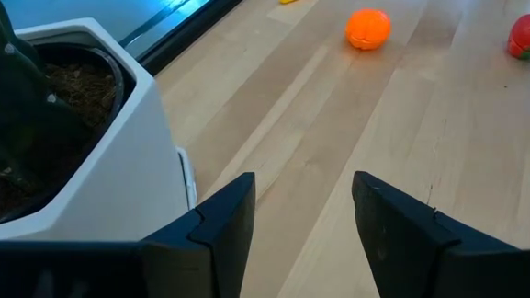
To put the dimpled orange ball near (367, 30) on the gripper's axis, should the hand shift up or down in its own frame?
up
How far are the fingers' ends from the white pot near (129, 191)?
9.0 centimetres
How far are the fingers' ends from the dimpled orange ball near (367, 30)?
29.4 centimetres
